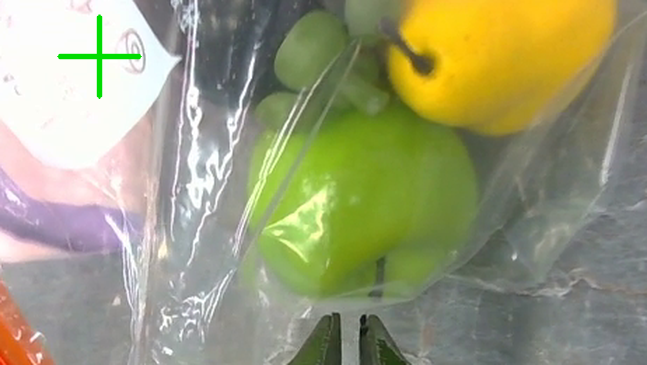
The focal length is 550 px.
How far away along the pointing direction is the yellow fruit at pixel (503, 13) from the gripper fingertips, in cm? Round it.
Close to 6 cm.
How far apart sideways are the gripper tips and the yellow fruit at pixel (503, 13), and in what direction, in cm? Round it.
For the yellow fruit at pixel (503, 13): 4 cm right.
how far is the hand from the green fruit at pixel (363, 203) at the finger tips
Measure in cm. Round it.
That's about 3 cm.
